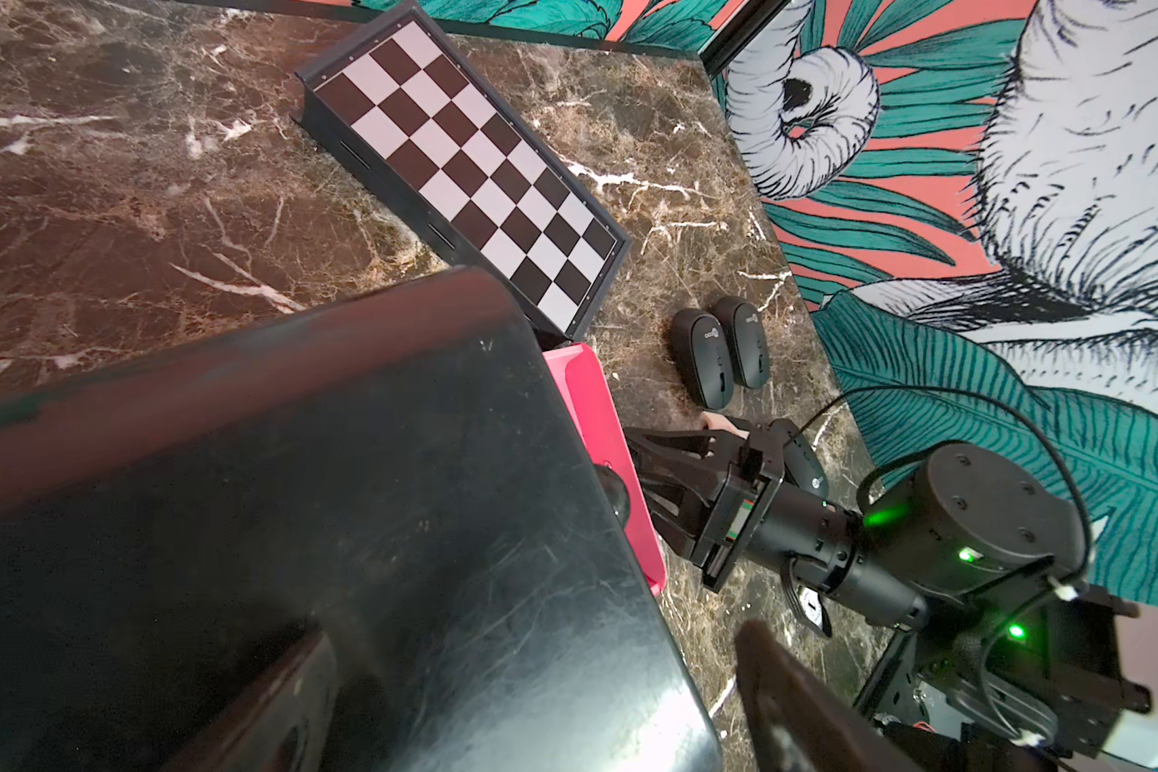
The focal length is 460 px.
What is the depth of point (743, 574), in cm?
42.3
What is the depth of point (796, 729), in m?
0.074
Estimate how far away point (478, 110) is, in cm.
35.0
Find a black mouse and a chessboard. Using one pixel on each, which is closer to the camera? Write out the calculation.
Black mouse: at (700, 349), depth ~ 42.4 cm
Chessboard: at (437, 131), depth ~ 32.8 cm
Comparison: 32.8 < 42.4
Closer to the camera: chessboard
